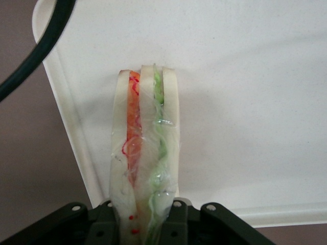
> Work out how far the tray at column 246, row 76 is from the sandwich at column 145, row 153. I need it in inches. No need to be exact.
5 inches
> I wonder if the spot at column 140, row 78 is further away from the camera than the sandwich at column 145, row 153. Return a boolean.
True
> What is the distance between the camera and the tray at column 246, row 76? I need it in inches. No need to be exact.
7 inches
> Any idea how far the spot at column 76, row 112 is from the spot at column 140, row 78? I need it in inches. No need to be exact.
3 inches
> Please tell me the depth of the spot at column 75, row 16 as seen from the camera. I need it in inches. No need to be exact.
7 inches
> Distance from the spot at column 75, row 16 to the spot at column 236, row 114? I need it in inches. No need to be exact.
7 inches
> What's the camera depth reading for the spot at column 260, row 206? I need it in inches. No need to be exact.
9 inches
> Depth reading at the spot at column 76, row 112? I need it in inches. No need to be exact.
8 inches
